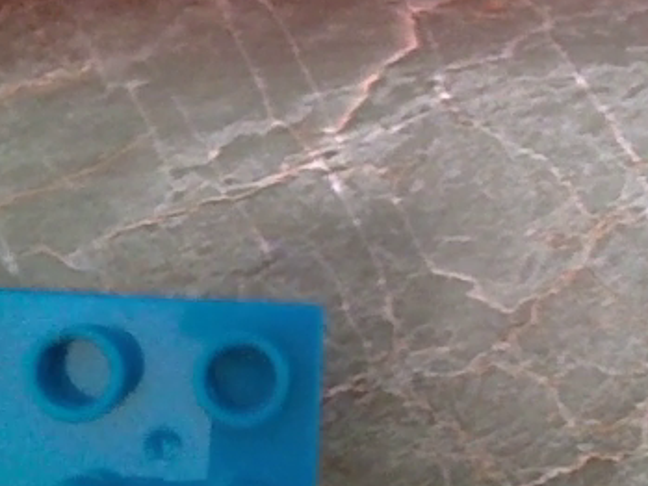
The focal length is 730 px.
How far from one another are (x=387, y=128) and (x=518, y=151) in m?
0.018

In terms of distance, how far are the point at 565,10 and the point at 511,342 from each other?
45mm

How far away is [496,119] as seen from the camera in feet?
0.322

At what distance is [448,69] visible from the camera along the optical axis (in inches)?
3.87

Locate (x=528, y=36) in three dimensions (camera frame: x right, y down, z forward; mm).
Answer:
(28, -28, 99)

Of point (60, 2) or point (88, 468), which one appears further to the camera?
point (60, 2)

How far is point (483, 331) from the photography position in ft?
0.316

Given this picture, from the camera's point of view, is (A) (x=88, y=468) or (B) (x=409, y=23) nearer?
(A) (x=88, y=468)

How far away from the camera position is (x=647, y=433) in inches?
3.76

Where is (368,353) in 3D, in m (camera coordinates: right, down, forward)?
(0.006, 0.015, 0.096)

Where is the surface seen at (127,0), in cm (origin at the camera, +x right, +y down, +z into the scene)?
(-2.4, -3.0, 9.9)

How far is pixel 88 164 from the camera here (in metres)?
0.098

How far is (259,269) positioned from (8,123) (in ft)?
0.118

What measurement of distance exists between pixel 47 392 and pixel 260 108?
4.4 cm

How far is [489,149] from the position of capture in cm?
9.8

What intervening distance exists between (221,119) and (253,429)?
0.041m

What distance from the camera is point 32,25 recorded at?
0.099m

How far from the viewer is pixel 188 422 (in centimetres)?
7.9

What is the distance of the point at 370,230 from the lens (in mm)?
97

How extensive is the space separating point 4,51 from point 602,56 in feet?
0.254

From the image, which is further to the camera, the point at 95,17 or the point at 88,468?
the point at 95,17
